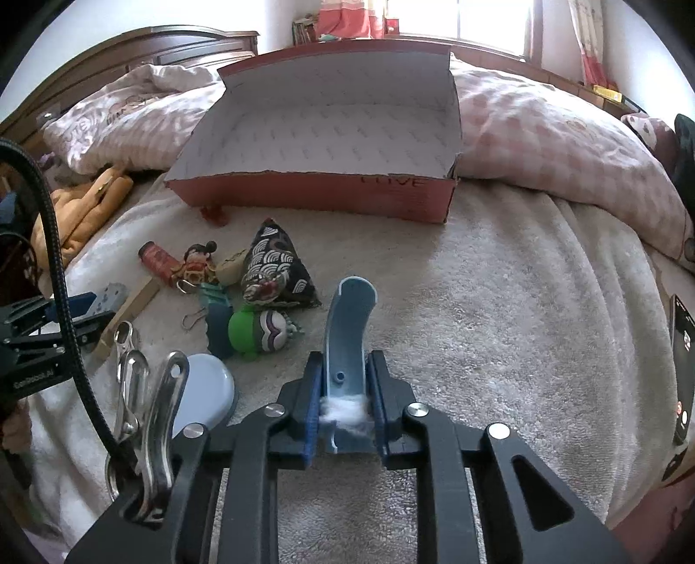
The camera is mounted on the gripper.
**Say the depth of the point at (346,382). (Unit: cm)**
10.4

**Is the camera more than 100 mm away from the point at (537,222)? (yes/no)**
Yes

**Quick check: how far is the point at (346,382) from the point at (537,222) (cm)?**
21.1

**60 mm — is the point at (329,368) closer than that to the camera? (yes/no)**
No

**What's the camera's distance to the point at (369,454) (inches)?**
3.9

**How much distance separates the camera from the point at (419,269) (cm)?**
16.7

